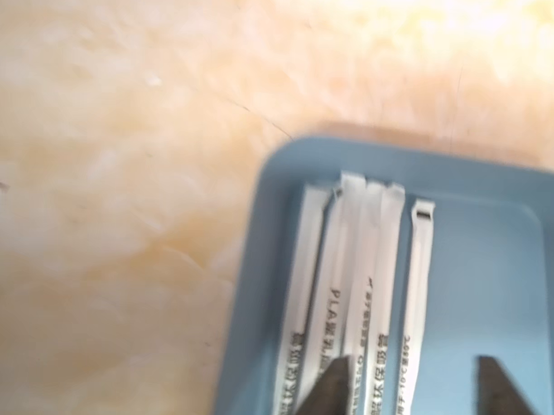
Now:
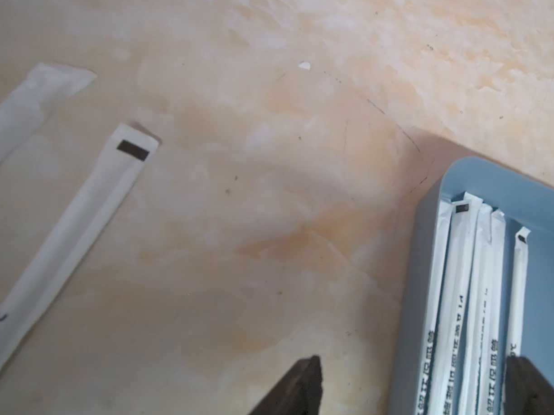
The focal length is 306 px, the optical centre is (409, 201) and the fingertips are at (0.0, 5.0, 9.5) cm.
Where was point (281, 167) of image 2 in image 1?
[130, 187]
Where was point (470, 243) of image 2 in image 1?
[350, 230]
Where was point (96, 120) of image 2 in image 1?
out of view
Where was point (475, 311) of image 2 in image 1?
[355, 305]
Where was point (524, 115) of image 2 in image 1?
[439, 69]
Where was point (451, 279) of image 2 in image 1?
[324, 274]
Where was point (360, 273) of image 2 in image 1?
[219, 280]
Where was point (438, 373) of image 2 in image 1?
[305, 377]
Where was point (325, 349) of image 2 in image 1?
[181, 362]
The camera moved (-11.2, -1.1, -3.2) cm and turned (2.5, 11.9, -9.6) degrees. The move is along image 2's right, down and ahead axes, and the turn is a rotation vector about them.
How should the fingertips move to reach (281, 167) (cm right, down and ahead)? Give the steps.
Same point in image 1: (130, 187)
Lens distortion: small
Without the rotation = (130, 187) rotated by (-2.5, -11.9, 9.6) degrees = (-6, 134)
Disparity in x = -6 - 281 = -287 px
Pixels from centre = -6 - 409 = -415 px
Depth = (focal length × move right - pixels from centre × move ahead) / disparity = (306 × (-11.2) - (-415) × (-3.2)) / (-287) = (-3427.2 - 1328) / (-287) = -4755.2 / (-287) = 16.6 cm
Right of the camera ≈ -6.9 cm
Down from the camera ≈ -1.7 cm
From the fingertips = (right, down, depth) - fingertips = (-6.9, -1.7, 16.6) - (0.0, 5.0, 9.5) = (-6.9, -6.7, 7.1) cm
Would closing now pinch that exact spot? no
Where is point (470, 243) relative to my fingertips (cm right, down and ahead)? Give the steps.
Same point in image 1: (350, 230)
Lens distortion: small
Without the rotation = (350, 230) rotated by (-2.5, -11.9, 9.6) degrees = (275, 229)
Disparity in x = 275 - 470 = -195 px
Pixels from centre = 275 - 409 = -134 px
Depth = (focal length × move right - pixels from centre × move ahead) / disparity = (306 × (-11.2) - (-134) × (-3.2)) / (-195) = (-3427.2 - 428.8) / (-195) = -3856 / (-195) = 19.8 cm
Right of the camera = (x - centre x) × depth / focal length = (470 - 409) × 19.8 / 306 = 3.9 cm
Down from the camera = (y - centre y) × depth / focal length = (243 - 201) × 19.8 / 306 = 2.7 cm
From the fingertips = (right, down, depth) - fingertips = (3.9, 2.7, 19.8) - (0.0, 5.0, 9.5) = (3.9, -2.3, 10.3) cm
Would closing now pinch that exact spot? no
